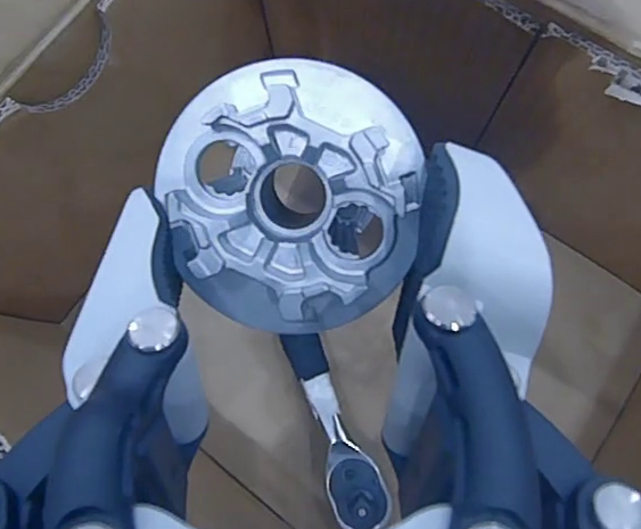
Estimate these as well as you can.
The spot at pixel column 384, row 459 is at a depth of 31.3 centimeters.
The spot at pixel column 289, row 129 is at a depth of 11.6 centimeters.
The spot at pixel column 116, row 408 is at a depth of 8.0 centimeters.
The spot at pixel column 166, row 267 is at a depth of 11.1 centimeters.
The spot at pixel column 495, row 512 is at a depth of 6.9 centimeters.
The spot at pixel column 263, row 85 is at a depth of 11.6 centimeters.
